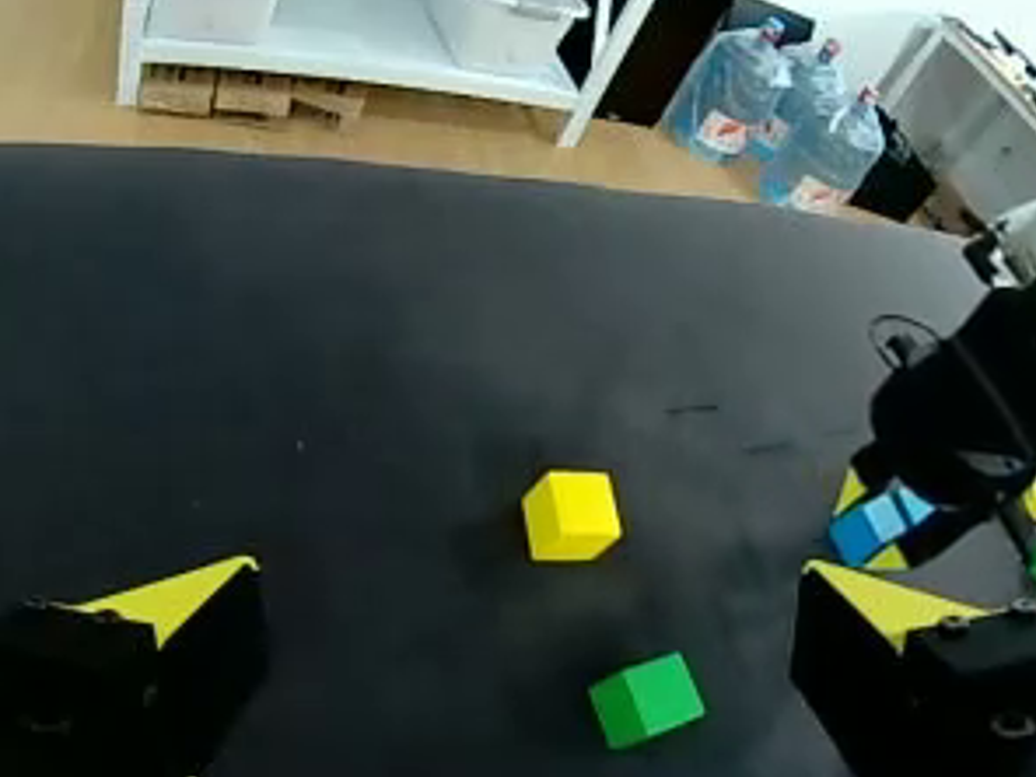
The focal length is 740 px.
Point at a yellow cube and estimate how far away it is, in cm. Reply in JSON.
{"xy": [575, 505], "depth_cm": 30.1}
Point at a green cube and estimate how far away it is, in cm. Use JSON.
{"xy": [652, 698], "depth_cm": 25.4}
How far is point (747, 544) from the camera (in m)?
0.361
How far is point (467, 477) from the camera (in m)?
0.326
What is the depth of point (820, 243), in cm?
61.1
